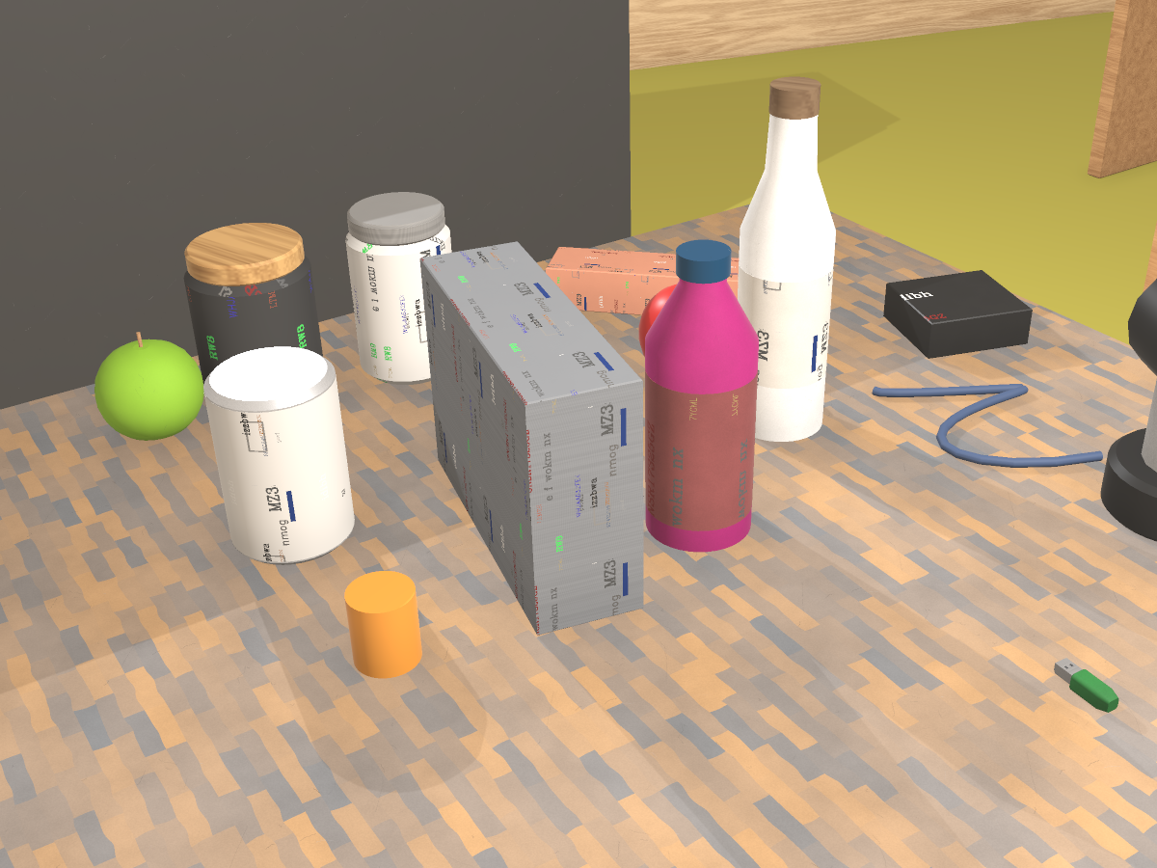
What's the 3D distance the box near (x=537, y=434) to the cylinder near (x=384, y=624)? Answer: about 12.6cm
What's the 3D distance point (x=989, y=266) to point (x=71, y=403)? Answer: about 213.3cm
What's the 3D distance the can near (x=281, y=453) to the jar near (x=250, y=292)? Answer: about 18.4cm
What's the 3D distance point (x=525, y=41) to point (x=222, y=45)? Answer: about 31.9cm
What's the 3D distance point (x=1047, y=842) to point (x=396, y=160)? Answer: about 98.5cm
